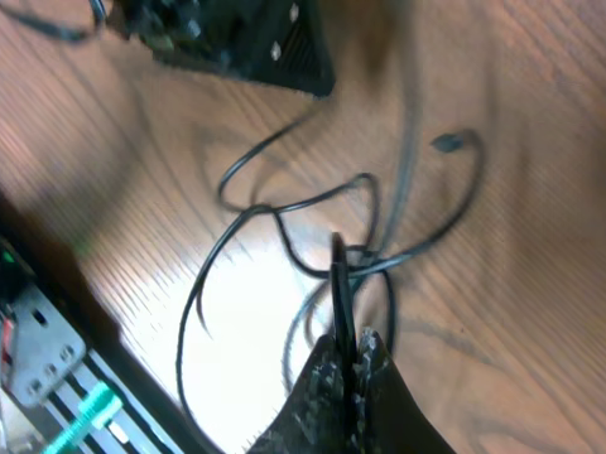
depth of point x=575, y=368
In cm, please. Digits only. 27.5
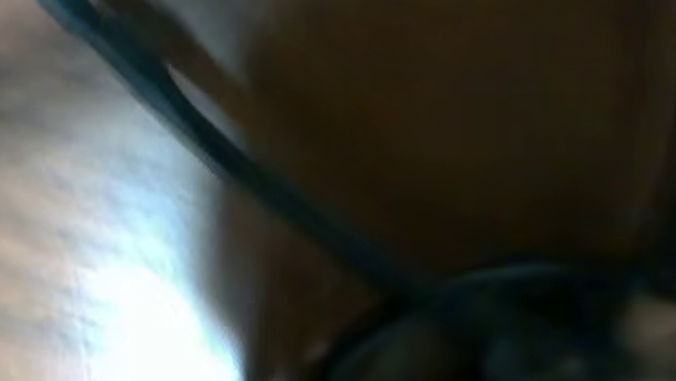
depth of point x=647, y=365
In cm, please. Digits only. 9.0
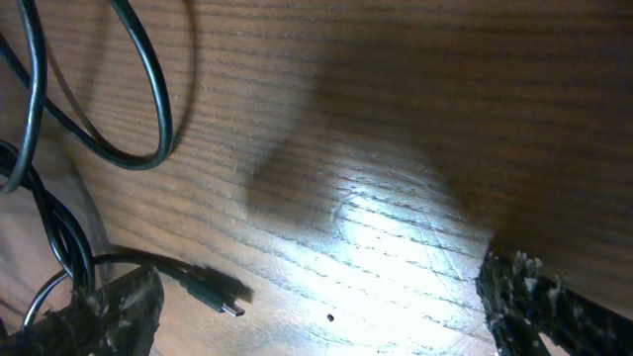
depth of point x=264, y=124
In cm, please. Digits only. 10.9
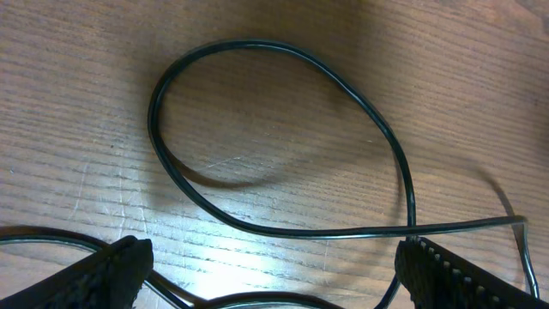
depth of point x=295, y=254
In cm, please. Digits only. 16.5
